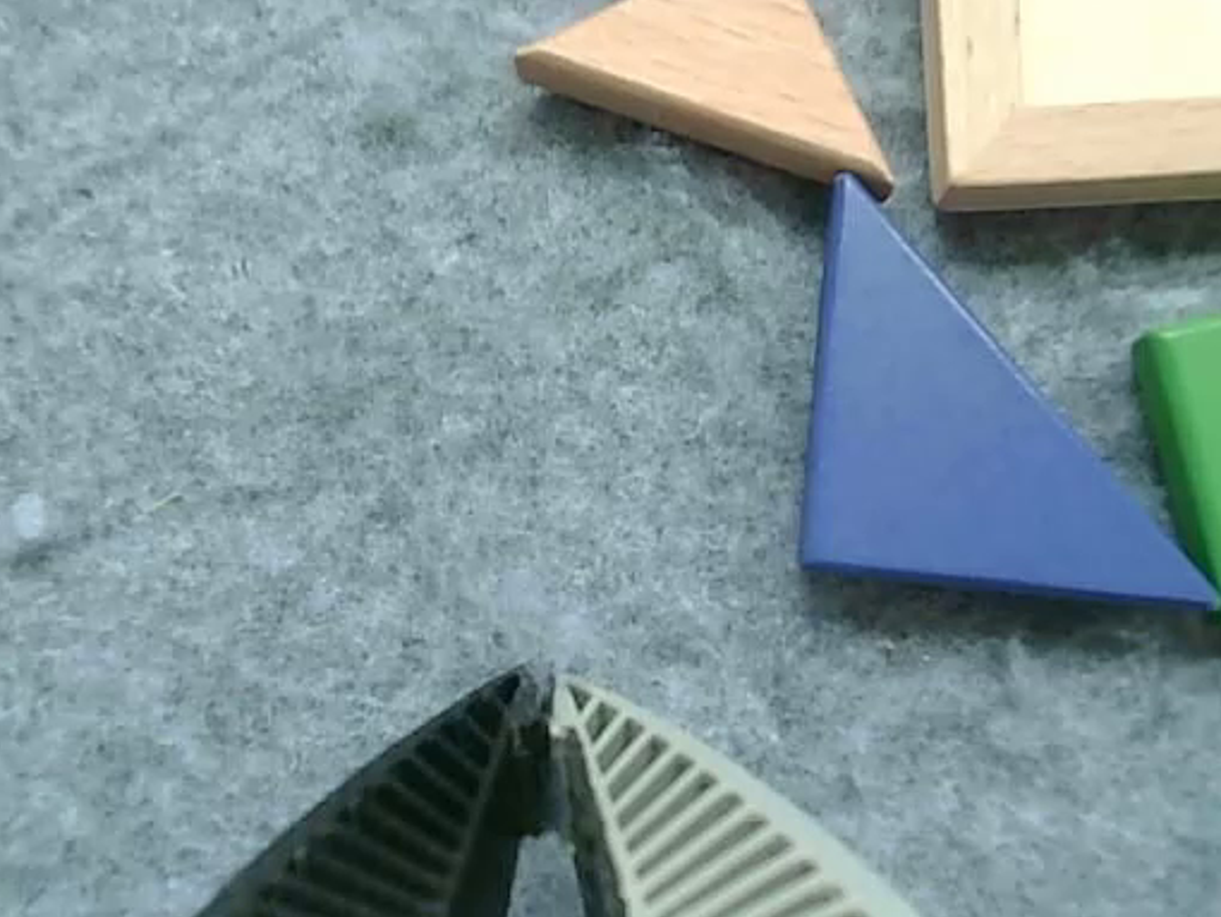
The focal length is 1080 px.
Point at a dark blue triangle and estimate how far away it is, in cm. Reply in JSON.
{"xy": [951, 480], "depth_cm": 12.2}
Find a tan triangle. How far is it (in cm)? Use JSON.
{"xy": [717, 56], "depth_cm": 12.7}
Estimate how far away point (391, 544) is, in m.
0.136
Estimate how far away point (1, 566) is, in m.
0.138
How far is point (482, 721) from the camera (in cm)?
11.8
